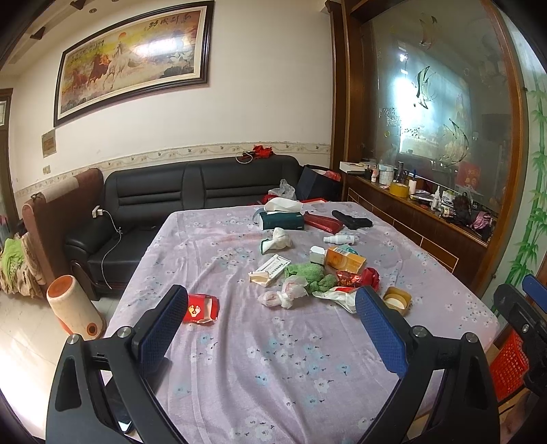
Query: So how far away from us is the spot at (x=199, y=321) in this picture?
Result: about 0.35 m
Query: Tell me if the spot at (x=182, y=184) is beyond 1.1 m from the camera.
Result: yes
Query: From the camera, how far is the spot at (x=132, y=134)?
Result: about 1.52 m
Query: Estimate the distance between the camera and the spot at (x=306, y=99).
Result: about 1.69 m
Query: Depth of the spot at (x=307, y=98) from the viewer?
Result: about 1.68 m
